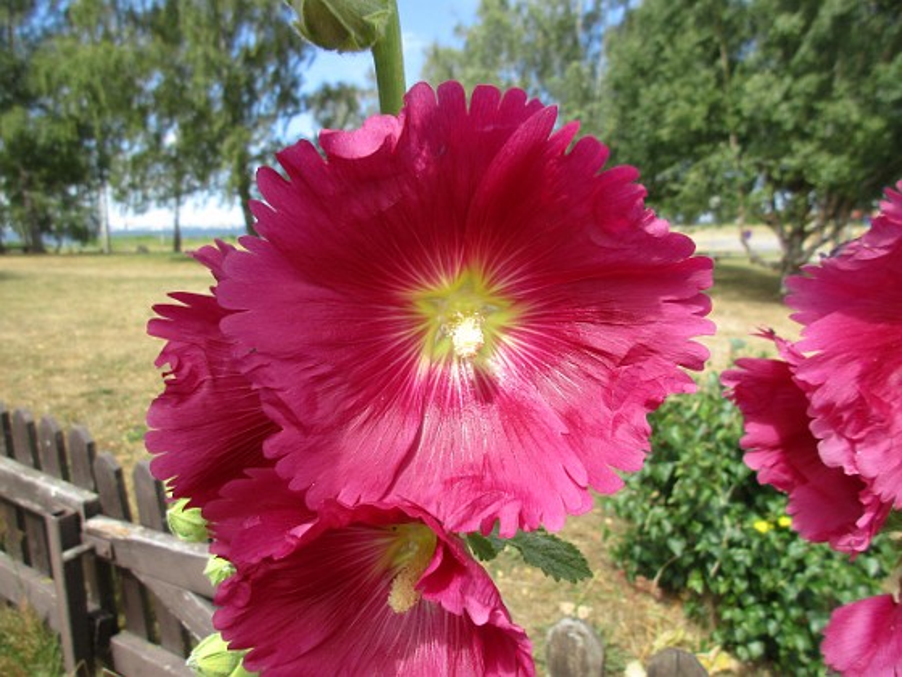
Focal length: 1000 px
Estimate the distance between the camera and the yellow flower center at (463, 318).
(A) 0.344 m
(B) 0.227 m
B
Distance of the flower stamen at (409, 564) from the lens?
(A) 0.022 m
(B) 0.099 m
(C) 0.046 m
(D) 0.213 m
D
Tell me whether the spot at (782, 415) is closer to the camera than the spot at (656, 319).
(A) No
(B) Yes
A
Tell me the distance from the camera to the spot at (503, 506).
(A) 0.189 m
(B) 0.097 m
A
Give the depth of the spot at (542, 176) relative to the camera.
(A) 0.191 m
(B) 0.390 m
A
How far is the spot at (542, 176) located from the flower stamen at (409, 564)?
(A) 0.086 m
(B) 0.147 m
A
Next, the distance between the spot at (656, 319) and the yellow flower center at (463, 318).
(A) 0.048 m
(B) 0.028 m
A
